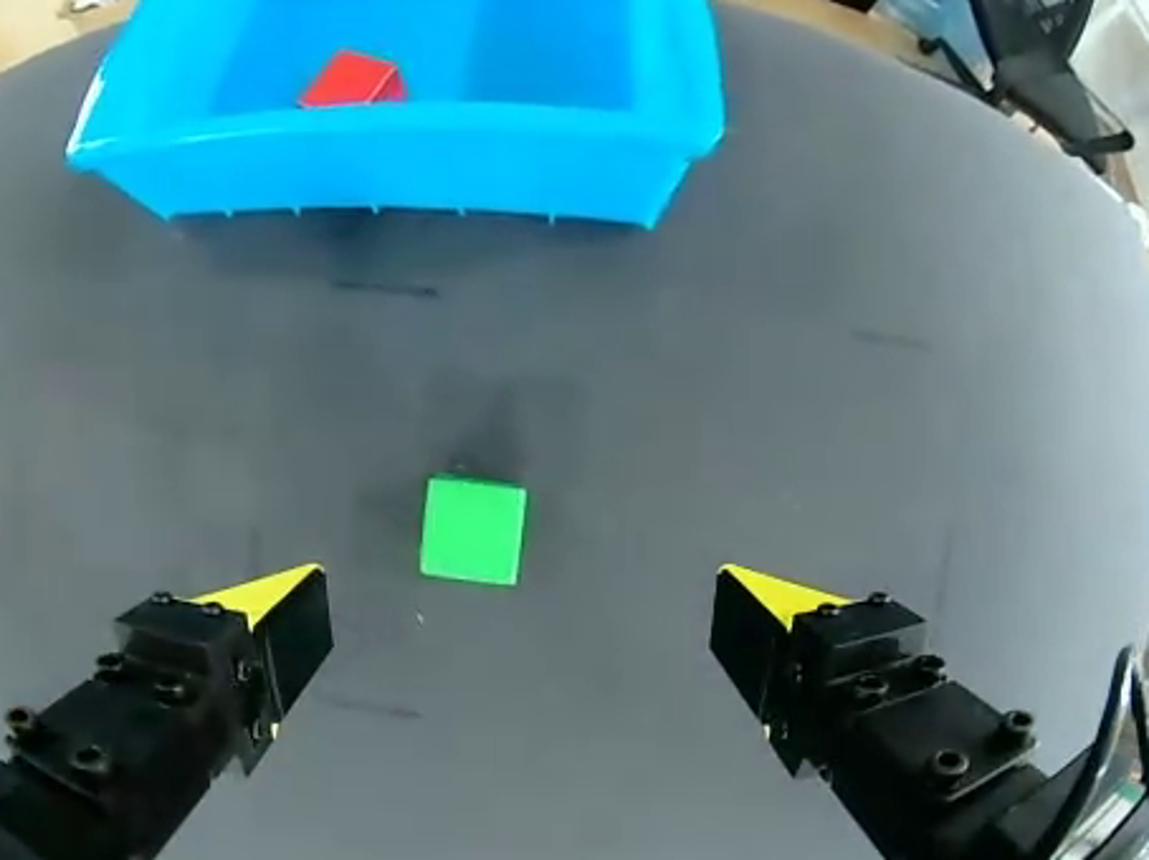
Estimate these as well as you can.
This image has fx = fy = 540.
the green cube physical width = 30 millimeters
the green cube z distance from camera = 152 millimeters
